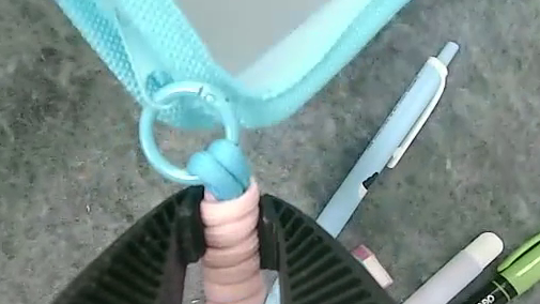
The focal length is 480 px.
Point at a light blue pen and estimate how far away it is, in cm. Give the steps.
Location: (409, 117)
Edges: (380, 129), (407, 148)
Size in pixels = √((407 − 380)² + (148 − 129)²) = 33 px
Actual size ≈ 1.5 cm
Distance from the camera = focal length × actual size / size in pixels = 480 × 1.5 / 33 = 21.8 cm
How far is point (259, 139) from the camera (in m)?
0.205
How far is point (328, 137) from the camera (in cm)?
20.8
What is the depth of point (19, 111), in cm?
19.3
